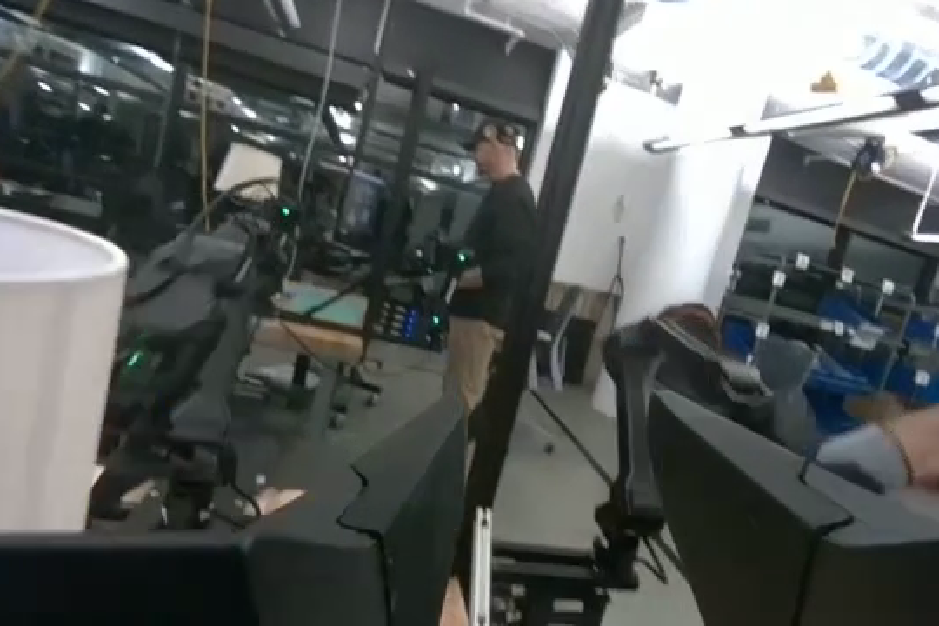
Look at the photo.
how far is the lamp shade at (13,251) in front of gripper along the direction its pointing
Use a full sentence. Along the gripper's pointing direction, the lamp shade at (13,251) lies ahead of the fingertips by 180 mm.
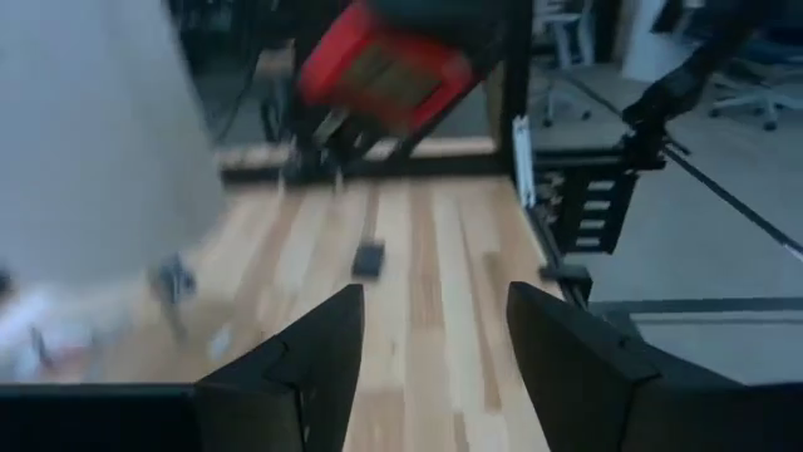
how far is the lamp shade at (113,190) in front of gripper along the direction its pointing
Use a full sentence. Along the gripper's pointing direction, the lamp shade at (113,190) lies ahead of the fingertips by 148 mm.
